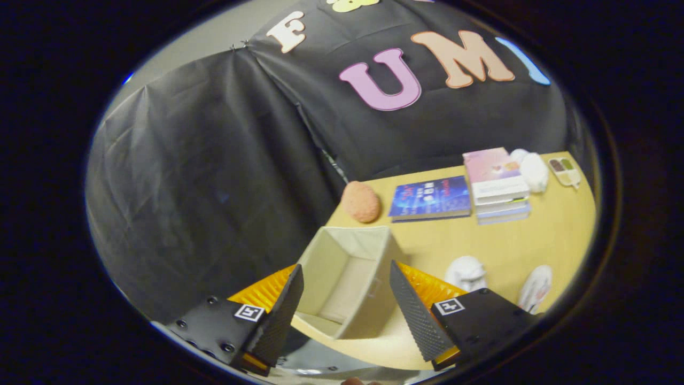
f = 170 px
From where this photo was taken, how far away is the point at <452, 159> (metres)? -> It's 0.662 metres away.
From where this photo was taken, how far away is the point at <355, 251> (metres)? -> It's 0.466 metres away.
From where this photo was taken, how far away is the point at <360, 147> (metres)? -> It's 0.839 metres away.
